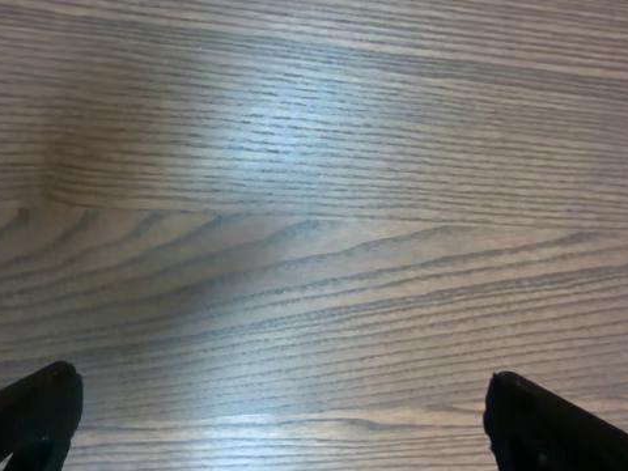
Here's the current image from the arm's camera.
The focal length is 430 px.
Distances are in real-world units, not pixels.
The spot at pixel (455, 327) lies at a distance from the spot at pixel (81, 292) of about 8.6 inches.
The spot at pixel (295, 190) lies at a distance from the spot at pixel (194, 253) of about 2.5 inches.
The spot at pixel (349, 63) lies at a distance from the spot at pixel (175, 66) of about 3.5 inches.
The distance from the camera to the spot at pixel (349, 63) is 8.7 inches.
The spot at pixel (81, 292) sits 8.3 inches from the camera.
